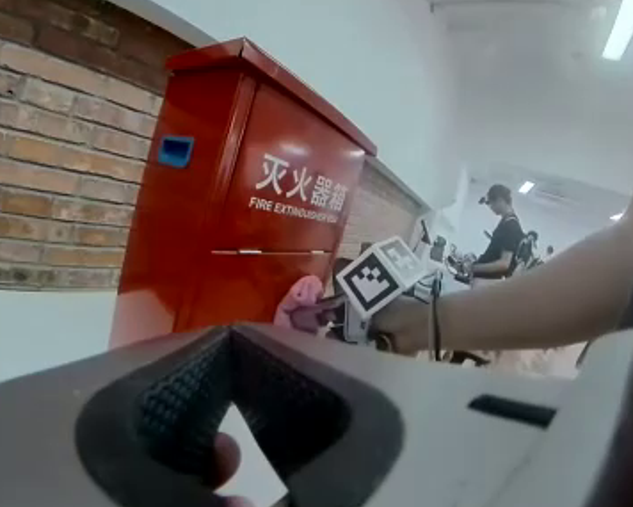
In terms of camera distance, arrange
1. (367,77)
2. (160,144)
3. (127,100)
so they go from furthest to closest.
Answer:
(367,77), (127,100), (160,144)

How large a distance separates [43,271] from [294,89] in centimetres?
66.0

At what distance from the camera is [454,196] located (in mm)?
3674

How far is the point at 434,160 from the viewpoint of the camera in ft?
8.43

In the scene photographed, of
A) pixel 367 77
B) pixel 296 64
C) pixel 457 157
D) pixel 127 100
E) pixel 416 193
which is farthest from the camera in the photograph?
pixel 457 157

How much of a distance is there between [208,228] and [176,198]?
0.06 m

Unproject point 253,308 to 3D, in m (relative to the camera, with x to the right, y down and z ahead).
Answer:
(-0.085, 0.079, 0.376)

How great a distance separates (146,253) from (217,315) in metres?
0.12

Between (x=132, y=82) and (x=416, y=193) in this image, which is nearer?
(x=132, y=82)

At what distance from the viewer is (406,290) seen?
334 millimetres

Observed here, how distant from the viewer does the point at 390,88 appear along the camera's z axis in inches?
49.90

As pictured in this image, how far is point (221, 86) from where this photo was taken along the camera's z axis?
0.776 ft

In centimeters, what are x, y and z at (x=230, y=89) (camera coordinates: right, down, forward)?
(-8.0, -16.6, 23.1)

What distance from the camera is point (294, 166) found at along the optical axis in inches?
13.19

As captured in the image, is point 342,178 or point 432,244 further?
point 432,244

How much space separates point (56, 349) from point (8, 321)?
12.7 cm

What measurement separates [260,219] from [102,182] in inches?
17.78

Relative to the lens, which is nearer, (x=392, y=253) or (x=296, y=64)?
(x=392, y=253)

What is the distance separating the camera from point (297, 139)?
0.32 m

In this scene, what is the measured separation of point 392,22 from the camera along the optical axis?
3.630 feet

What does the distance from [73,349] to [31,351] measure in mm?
80

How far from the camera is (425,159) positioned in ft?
7.38

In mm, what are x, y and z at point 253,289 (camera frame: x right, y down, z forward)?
(-82, 49, 360)
